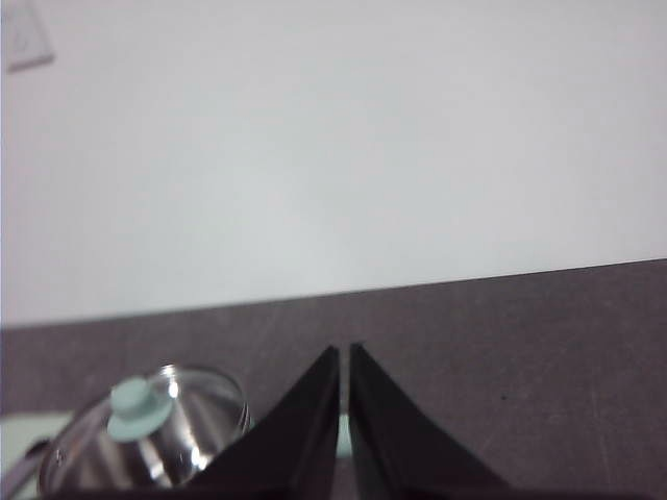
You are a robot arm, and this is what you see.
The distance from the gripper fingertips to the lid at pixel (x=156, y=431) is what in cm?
32.6 cm

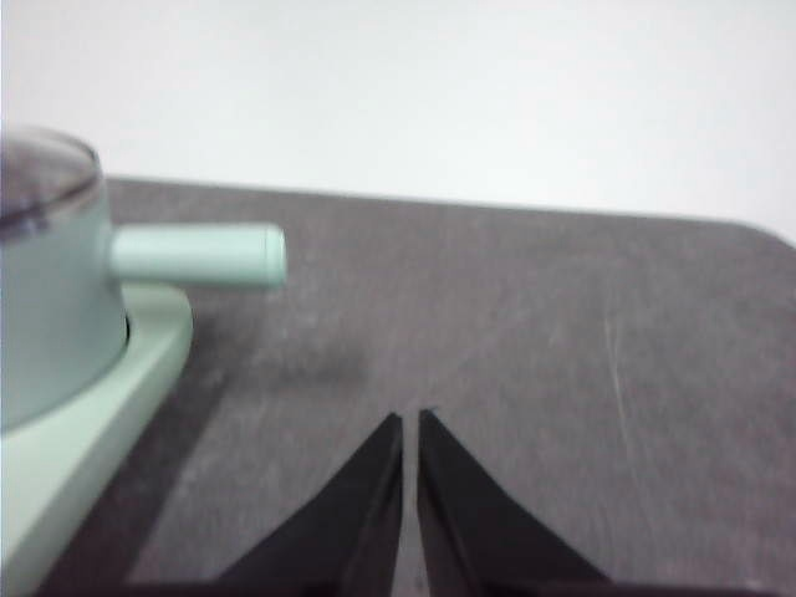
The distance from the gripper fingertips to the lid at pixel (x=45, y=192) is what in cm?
19.6 cm

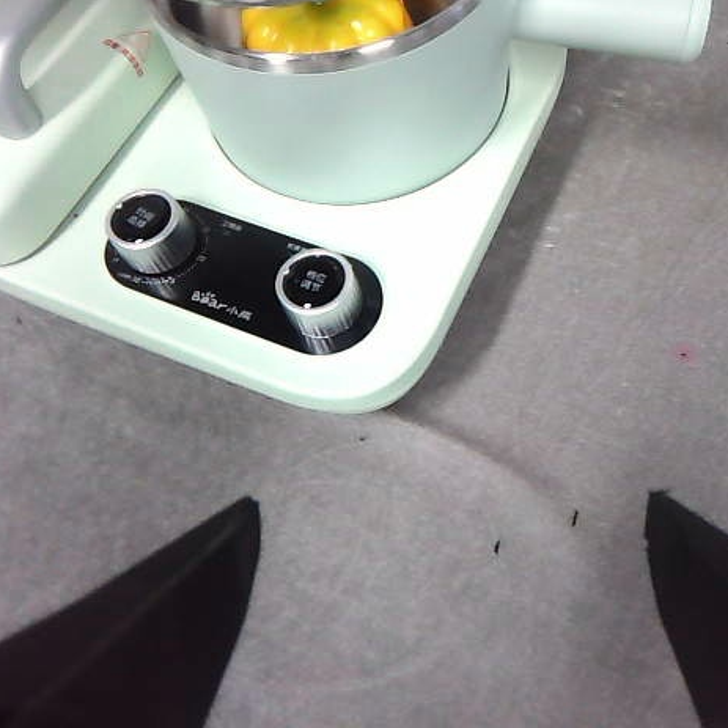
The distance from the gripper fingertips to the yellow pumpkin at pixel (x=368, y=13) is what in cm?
26.7 cm

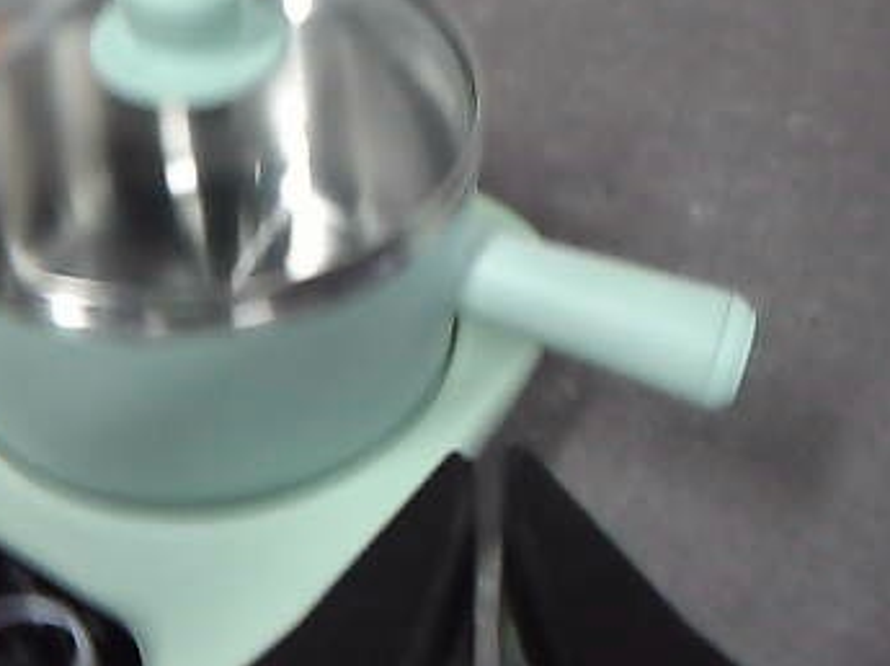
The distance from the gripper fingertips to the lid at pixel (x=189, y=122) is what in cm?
21.4 cm

